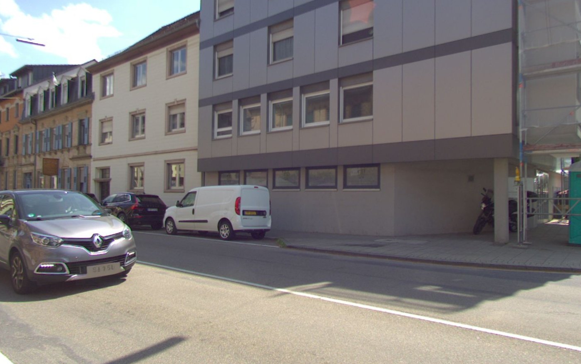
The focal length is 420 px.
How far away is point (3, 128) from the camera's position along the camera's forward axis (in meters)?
41.5

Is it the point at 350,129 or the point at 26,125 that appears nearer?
the point at 350,129

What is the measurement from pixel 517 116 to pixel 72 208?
11.6 m

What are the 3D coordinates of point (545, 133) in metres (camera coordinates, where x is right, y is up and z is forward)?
(6.88, 1.28, 11.40)

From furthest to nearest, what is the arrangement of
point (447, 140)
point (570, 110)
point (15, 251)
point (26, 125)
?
point (26, 125) → point (447, 140) → point (570, 110) → point (15, 251)

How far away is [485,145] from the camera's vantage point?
11.8m

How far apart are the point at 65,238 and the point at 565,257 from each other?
32.8 ft

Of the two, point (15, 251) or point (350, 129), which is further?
point (350, 129)

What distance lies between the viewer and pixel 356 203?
14880 millimetres

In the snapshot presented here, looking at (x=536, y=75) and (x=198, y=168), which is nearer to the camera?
(x=536, y=75)

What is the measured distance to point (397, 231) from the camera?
548 inches

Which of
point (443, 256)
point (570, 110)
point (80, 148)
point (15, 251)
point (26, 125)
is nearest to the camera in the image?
point (15, 251)

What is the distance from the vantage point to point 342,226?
15.2 meters

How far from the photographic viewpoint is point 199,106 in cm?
1995

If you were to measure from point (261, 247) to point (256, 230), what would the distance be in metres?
1.87

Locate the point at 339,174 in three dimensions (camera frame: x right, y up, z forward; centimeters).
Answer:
(180, 27, 1537)

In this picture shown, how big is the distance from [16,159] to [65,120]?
10860 millimetres

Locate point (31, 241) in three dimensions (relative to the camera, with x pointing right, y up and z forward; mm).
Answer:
(-3865, -855, 6087)

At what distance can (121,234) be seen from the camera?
707 cm

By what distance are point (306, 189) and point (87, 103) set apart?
19.7 m

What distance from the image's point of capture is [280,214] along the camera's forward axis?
1711cm

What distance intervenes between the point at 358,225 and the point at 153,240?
23.3 feet

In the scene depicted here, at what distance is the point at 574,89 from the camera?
1100 centimetres
